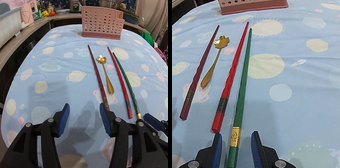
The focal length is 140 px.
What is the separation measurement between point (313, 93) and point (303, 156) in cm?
7.0

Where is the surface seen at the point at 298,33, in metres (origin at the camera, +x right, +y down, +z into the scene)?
(0.076, -0.090, 0.236)

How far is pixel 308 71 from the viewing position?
0.17 metres

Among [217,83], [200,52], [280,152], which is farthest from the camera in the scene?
[200,52]

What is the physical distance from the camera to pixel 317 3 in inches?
13.75

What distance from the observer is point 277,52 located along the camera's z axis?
0.680 ft

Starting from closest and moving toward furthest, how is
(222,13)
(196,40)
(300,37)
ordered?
(300,37) < (196,40) < (222,13)

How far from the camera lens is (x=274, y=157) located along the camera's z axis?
8.0 cm

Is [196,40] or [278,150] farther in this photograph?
[196,40]

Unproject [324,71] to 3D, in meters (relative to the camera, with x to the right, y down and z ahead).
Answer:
(0.087, -0.018, 0.168)

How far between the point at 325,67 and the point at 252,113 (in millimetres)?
110

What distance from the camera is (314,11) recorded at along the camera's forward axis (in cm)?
30.2

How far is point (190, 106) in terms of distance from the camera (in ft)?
0.54

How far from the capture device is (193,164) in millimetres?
65

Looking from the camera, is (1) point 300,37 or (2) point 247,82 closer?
(2) point 247,82

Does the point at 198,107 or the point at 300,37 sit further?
the point at 300,37

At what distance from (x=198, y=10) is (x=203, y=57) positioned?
390 mm

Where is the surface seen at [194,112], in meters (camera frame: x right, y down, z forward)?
(-0.071, 0.033, 0.156)

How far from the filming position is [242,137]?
0.13 metres

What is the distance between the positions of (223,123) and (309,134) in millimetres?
86

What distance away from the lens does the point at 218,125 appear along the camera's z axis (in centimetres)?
13.5

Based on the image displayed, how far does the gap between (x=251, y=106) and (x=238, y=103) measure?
1.5cm

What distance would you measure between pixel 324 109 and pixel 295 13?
24.7cm
